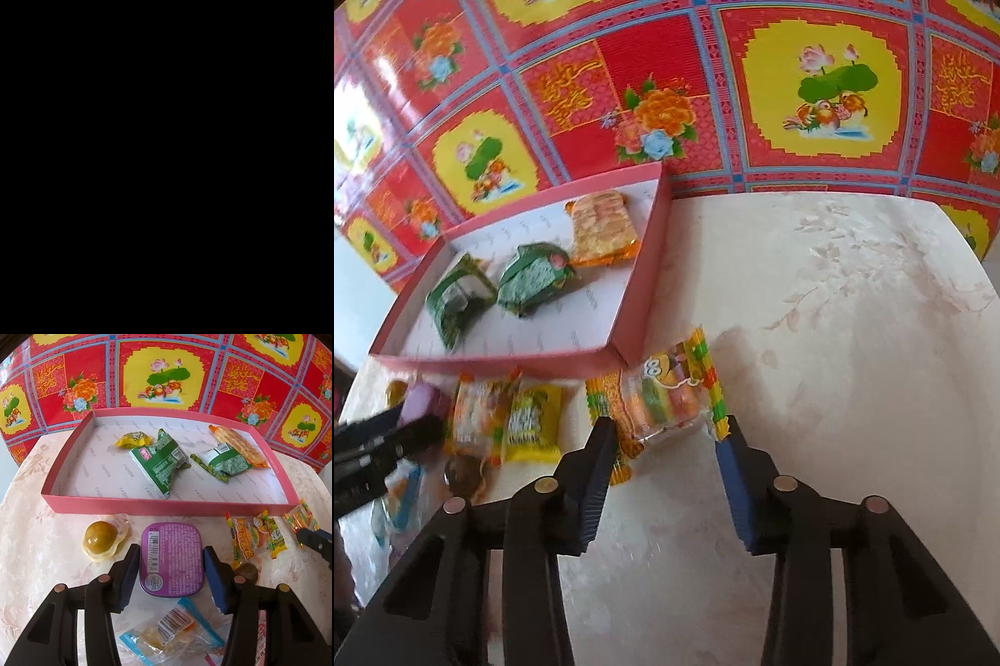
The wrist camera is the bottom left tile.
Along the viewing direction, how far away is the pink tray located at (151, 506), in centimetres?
about 13.0 centimetres

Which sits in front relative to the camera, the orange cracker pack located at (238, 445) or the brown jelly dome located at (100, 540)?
the brown jelly dome

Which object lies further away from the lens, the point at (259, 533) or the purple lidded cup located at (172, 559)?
the point at (259, 533)

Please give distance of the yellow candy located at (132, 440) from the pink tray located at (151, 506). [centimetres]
about 10.2 centimetres

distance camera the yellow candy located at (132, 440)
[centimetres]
about 18.5 centimetres

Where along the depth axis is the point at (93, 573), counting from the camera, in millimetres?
about 112 millimetres

